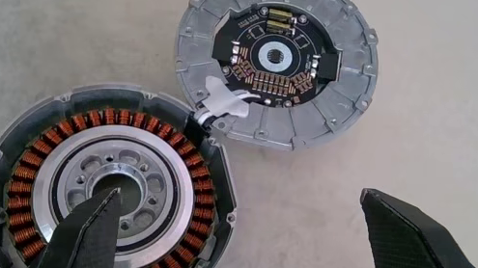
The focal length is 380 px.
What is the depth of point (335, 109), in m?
0.156
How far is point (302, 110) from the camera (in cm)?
15.7
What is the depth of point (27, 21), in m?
0.194
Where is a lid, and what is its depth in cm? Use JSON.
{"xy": [288, 44], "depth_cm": 16.9}
